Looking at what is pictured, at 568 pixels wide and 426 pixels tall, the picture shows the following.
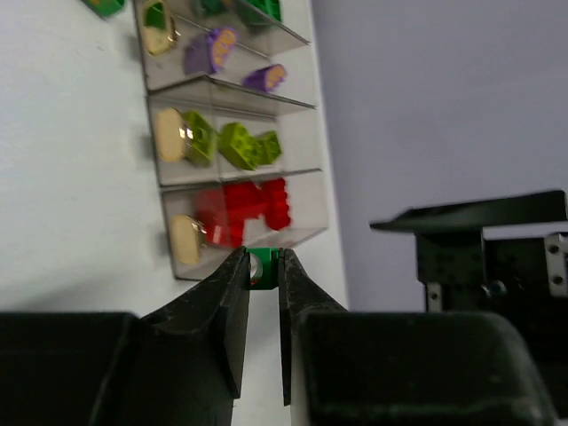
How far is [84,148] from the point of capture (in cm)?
23.9

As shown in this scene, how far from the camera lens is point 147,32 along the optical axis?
0.853 ft

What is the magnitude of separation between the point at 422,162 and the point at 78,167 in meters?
0.56

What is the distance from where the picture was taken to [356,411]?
0.03 meters

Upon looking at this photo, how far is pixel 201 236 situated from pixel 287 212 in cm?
19.1

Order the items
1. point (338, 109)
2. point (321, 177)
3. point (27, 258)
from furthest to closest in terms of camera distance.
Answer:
point (338, 109) → point (321, 177) → point (27, 258)

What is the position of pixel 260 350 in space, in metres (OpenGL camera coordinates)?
(-0.020, -0.161, -0.419)

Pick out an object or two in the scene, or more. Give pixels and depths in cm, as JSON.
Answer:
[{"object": "containers", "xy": [173, 200], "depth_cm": 28.8}, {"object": "small dark green lego", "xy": [261, 268], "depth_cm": 13.9}]

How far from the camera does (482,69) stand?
56.0 centimetres

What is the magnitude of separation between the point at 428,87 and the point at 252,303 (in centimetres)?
47.8

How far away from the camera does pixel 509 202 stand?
229 mm

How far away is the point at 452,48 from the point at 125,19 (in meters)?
0.52

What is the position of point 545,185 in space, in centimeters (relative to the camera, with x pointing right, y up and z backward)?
(43.0, 5.0, -55.3)

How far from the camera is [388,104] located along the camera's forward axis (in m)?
0.64

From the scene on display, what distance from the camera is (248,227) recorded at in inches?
16.02

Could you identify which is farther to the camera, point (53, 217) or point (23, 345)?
point (53, 217)

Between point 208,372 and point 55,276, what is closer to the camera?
point 208,372

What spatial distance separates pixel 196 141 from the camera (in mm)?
266
